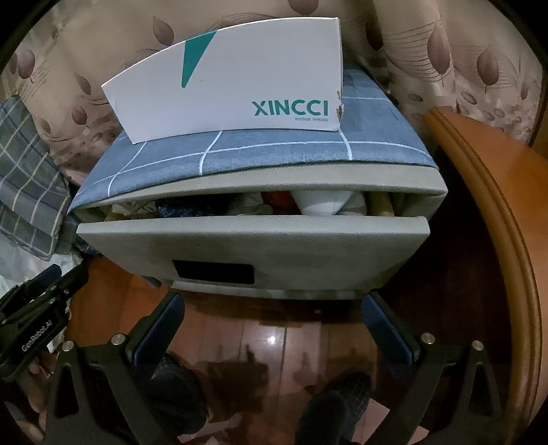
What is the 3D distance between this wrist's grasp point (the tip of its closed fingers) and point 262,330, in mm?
458

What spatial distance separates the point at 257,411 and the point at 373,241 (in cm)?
53.4

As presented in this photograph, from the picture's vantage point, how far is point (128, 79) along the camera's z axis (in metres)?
0.152

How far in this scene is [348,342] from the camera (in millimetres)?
475

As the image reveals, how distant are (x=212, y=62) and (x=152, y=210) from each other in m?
0.186

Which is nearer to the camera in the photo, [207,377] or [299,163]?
[299,163]

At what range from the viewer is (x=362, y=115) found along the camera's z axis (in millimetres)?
201

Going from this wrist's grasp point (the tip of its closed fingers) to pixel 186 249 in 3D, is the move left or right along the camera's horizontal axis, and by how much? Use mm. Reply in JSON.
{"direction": "left", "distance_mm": 92}

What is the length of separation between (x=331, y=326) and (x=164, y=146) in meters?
0.539

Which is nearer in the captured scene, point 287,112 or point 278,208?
point 287,112

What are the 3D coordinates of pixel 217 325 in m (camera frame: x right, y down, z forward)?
(-0.162, 0.266, 0.544)

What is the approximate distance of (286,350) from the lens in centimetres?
48.8

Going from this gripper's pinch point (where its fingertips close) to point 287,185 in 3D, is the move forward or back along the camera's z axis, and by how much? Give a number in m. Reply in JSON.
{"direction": "forward", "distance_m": 0.033}

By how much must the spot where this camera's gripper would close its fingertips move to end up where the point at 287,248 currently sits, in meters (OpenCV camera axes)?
(0.010, -0.022, 0.054)

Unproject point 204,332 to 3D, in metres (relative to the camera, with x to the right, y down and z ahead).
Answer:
(-0.199, 0.288, 0.536)

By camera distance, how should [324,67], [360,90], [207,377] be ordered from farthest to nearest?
[207,377], [360,90], [324,67]

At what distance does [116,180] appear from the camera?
0.633ft

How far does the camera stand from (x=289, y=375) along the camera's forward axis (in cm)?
45.0

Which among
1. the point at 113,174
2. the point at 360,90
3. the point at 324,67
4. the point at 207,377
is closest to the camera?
the point at 324,67

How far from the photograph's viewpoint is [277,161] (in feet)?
0.545

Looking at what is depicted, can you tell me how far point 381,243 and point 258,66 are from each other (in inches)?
7.35

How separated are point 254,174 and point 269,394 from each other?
531 mm

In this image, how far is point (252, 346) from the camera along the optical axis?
502mm

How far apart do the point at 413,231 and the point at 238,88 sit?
20.1 cm

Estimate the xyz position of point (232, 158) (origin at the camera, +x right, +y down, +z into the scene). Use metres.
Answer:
(-0.036, -0.063, 0.171)

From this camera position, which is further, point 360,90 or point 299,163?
point 360,90

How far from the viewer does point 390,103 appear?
222mm
